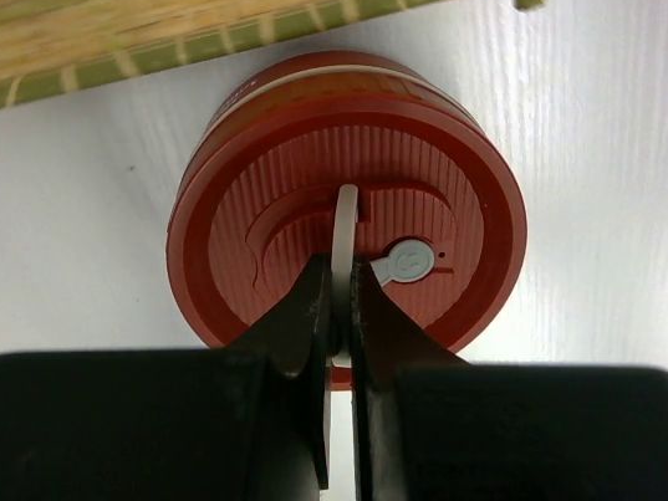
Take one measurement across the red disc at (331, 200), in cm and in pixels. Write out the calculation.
True size ≈ 10.6 cm
Edges: (178, 196), (522, 205)
Apparent size = √((522 - 178)² + (205 - 196)²) = 344 px
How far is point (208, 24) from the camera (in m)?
0.167
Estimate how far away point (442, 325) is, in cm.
17.7
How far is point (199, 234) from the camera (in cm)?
14.4
